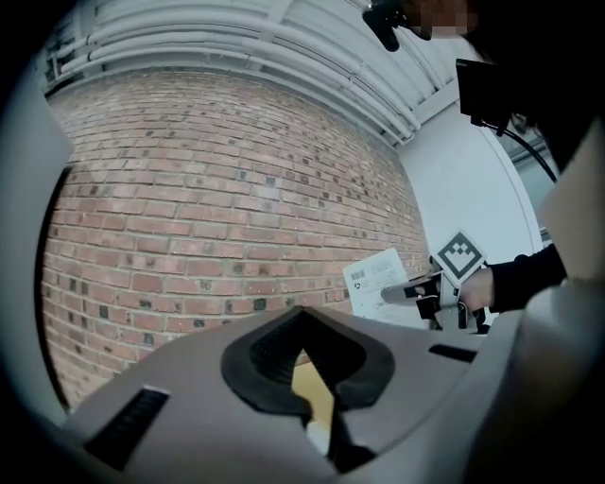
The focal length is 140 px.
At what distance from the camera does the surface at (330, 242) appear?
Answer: 622 mm
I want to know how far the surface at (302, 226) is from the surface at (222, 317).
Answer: 430 mm
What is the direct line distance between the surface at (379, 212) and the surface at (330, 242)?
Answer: 515 mm
